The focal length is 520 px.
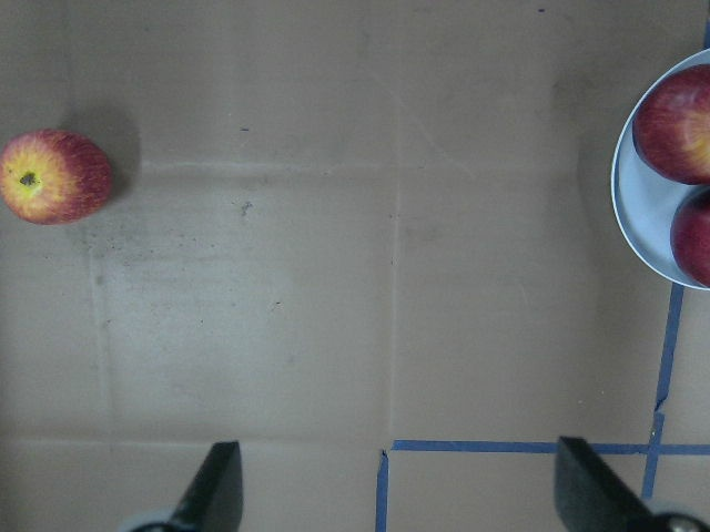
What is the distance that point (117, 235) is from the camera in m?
0.42

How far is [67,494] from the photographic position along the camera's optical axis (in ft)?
1.53

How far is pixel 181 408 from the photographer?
448 millimetres

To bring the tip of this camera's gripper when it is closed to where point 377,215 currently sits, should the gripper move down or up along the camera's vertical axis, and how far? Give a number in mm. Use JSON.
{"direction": "up", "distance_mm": 100}

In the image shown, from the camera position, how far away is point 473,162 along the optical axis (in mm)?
402

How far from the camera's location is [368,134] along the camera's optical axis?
40.0cm

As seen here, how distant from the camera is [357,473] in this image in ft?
1.51

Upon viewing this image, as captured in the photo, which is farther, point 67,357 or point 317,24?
point 67,357

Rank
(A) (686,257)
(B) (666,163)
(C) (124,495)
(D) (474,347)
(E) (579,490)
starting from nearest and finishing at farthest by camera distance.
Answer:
(E) (579,490) → (B) (666,163) → (A) (686,257) → (D) (474,347) → (C) (124,495)

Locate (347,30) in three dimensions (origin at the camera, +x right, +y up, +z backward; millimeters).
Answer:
(-6, 177, -384)

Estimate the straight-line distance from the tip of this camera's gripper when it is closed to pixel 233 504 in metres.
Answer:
0.05

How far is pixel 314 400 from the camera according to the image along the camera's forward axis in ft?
1.46

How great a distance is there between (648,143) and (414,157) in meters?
0.16

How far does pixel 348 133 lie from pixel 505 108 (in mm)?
121

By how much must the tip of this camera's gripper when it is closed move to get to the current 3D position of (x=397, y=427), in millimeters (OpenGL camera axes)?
(24, -82, -290)

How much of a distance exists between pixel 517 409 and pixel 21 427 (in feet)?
1.43

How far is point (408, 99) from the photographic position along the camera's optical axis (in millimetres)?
394

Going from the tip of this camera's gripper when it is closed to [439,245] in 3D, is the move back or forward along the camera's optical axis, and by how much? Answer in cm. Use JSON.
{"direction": "forward", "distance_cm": 25.6}

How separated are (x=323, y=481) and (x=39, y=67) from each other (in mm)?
413

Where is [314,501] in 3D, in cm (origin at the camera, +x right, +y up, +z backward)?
(-3.8, -21.2, -46.6)

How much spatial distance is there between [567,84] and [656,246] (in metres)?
0.14

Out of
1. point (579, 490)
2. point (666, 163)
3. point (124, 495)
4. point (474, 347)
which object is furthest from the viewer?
point (124, 495)

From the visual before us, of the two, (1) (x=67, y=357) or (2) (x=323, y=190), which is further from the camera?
(1) (x=67, y=357)

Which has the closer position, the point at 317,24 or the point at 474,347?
the point at 317,24

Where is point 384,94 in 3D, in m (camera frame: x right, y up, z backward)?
(0.021, 0.132, -0.393)

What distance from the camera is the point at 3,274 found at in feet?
1.40

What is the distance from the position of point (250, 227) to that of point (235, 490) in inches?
11.65
